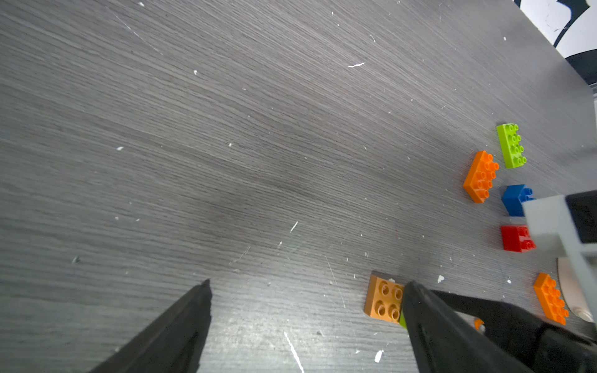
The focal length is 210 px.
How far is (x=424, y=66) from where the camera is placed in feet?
0.907

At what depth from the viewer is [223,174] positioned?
160 mm

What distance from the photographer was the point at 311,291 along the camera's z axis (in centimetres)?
17.5

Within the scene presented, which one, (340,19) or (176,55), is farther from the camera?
(340,19)

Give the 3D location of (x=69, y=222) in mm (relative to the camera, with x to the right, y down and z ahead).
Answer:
(-138, 23, 123)

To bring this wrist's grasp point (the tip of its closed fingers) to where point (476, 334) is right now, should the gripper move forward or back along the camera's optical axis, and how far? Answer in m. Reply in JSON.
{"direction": "back", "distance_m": 0.034}

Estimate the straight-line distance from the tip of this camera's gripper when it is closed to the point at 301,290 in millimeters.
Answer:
84

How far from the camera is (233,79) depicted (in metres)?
0.173

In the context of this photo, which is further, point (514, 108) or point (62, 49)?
point (514, 108)

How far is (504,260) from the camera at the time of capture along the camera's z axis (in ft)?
0.942

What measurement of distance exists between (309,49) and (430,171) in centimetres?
19.1

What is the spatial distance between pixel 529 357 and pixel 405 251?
11.9 cm

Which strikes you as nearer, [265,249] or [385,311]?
[265,249]

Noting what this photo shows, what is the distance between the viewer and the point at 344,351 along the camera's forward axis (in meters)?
0.179

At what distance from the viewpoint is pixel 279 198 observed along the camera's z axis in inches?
6.89

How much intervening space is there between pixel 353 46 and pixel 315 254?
0.690 ft

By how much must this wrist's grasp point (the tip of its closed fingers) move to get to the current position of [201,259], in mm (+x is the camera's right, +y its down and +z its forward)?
(-72, 2, 52)

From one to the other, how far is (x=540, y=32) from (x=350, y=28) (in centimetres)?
55.0

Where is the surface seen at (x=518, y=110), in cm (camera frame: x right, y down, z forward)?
(37.8, -11.4, 36.4)

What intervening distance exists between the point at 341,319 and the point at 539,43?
0.673 m

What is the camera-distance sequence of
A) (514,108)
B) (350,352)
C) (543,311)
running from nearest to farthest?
(350,352) → (543,311) → (514,108)

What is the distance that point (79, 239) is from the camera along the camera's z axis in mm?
123

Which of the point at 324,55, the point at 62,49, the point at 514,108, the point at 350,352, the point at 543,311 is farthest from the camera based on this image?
the point at 514,108

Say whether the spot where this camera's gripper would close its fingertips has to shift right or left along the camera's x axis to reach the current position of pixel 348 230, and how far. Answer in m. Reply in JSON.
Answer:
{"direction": "right", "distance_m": 0.043}

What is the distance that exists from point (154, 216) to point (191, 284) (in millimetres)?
50

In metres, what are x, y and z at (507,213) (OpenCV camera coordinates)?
(0.302, 0.047, 0.307)

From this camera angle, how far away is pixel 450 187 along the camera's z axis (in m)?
0.263
